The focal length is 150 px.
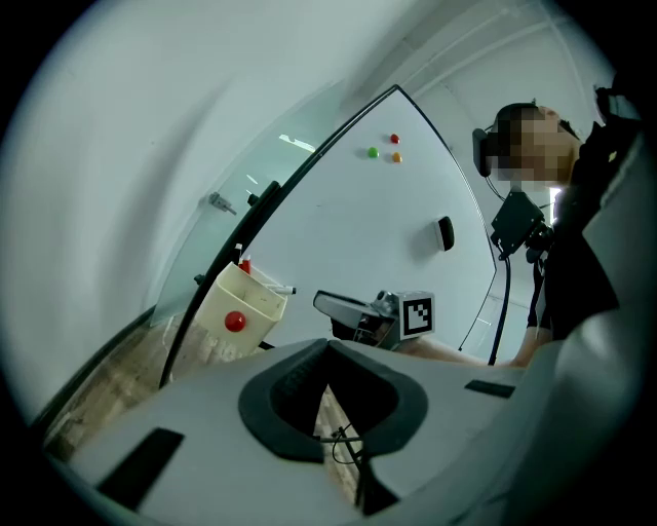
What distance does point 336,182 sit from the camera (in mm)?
323

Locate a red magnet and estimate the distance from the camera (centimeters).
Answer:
(235, 323), 19.1 centimeters

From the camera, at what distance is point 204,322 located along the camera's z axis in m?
0.193

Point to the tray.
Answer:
[252, 304]

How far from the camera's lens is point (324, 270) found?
0.348 metres

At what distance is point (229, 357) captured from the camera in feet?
3.389

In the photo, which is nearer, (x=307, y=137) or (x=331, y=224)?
(x=331, y=224)

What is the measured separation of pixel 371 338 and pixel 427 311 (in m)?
0.098

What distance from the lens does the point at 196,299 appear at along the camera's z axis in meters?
0.264

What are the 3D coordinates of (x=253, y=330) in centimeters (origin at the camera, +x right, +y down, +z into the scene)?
(-11.6, 10.6, 21.7)

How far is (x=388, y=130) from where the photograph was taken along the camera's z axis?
33.7cm

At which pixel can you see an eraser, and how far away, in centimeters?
(445,232), 41.9 centimeters

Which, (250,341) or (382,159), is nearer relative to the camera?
(250,341)

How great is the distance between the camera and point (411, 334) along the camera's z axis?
0.197 meters

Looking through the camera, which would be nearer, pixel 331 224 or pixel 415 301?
pixel 415 301

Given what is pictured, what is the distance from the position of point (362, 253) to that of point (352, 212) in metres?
0.101

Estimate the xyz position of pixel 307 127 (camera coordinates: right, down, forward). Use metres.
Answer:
(-0.166, -1.117, 1.043)

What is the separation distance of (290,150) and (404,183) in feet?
3.383

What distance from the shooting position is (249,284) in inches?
10.06

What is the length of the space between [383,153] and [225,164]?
80.8 cm
